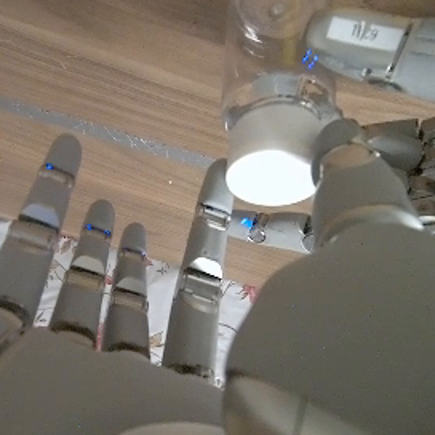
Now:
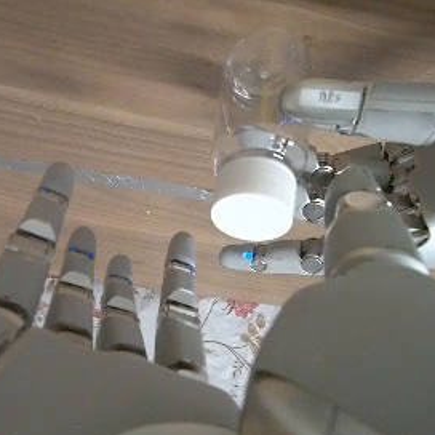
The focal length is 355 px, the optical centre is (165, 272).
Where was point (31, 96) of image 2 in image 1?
[57, 40]
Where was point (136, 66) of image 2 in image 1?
[171, 16]
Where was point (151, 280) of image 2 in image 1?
[167, 254]
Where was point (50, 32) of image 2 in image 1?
out of view
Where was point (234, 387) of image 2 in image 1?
hidden
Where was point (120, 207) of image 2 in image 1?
[142, 173]
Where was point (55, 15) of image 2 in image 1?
out of view
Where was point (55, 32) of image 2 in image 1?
out of view
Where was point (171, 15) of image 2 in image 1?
out of view
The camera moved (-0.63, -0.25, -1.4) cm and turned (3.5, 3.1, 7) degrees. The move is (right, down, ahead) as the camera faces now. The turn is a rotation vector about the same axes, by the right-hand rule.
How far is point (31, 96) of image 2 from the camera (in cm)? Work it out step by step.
Match in image 1: (57, 40)
Lens distortion: small, but non-square pixels can throw off triangulation
Depth by eye ≈ 28.3 cm
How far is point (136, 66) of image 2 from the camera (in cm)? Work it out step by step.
Match in image 1: (171, 16)
Lens distortion: small, but non-square pixels can throw off triangulation
Depth by eye ≈ 25.6 cm
